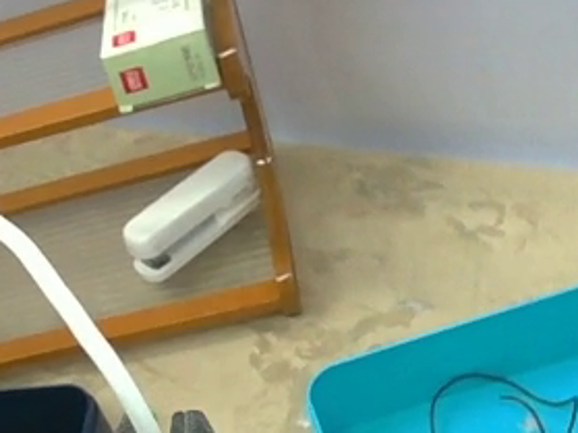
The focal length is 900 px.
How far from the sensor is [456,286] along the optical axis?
1.855ft

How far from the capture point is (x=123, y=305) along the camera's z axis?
60.7 centimetres

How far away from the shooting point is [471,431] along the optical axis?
1.572ft

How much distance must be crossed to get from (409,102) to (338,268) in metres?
0.137

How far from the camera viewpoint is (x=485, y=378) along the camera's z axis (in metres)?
0.498

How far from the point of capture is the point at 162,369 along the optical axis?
21.97 inches

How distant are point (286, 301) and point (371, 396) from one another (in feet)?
0.316

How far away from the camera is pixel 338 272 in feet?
1.951

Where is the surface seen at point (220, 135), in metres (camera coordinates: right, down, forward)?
(-0.053, -0.059, 0.684)

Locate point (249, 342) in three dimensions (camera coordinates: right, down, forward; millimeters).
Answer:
(-26, 79, 561)

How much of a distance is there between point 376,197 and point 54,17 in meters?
0.249

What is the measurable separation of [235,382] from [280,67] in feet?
0.833

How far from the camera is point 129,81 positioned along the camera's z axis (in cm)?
47.2

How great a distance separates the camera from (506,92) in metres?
0.621

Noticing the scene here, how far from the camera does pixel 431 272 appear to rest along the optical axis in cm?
57.8

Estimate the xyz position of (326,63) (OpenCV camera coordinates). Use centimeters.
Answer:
(2.3, -10.6, 66.4)

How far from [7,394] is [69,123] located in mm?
158

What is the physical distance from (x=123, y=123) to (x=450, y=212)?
30.8cm
